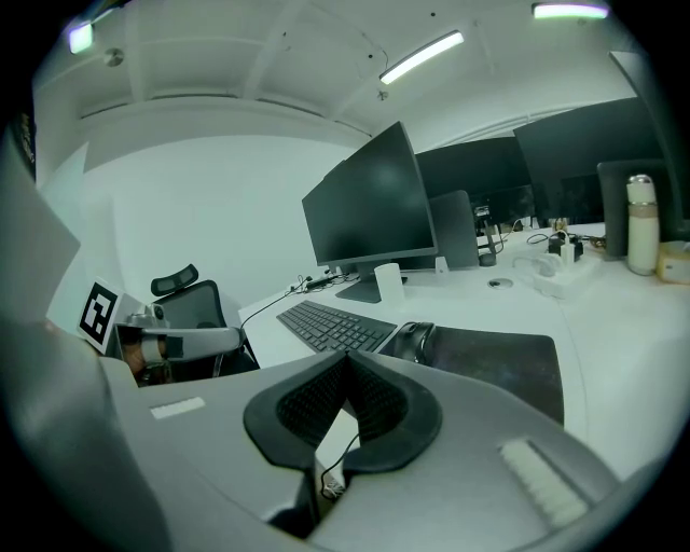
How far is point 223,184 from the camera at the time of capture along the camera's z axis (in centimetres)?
135.0

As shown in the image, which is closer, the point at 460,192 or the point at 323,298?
the point at 460,192

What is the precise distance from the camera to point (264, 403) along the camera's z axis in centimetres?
4.4

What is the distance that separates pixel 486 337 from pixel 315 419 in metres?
0.27

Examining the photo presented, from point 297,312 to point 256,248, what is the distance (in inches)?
51.85

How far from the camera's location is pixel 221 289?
1.30m

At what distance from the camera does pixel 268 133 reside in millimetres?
1683

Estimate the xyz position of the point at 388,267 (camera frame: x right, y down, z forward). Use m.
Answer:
(0.102, -0.010, 0.386)

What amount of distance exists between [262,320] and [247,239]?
1.25 metres

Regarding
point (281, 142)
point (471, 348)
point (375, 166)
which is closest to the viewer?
point (471, 348)

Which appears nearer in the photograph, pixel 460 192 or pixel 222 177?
pixel 460 192

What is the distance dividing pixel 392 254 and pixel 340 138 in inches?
125.42

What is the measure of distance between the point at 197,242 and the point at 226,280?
472mm

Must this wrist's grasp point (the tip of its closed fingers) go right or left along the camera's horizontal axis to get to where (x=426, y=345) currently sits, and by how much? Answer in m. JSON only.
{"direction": "right", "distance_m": 0.117}

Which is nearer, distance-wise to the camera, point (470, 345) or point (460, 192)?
point (470, 345)

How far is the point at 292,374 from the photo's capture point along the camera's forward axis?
2.65 inches

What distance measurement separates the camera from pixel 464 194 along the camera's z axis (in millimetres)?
384

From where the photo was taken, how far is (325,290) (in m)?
0.75

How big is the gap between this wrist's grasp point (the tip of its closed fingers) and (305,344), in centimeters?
27.9

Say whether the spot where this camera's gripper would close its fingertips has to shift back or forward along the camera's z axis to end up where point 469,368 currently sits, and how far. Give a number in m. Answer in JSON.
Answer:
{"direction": "forward", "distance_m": 0.057}

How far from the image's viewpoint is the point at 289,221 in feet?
5.83

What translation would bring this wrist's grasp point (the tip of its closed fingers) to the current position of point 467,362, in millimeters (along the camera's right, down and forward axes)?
(170, 69, 66)

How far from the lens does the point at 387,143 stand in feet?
1.07

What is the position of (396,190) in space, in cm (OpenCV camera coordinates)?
(11.8, -19.5, 35.4)

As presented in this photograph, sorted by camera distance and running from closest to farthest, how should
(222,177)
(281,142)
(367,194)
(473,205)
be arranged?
(367,194) → (473,205) → (222,177) → (281,142)

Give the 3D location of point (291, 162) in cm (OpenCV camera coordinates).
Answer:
(-72.9, -145.9, 185.6)

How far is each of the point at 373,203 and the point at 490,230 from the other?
514 millimetres
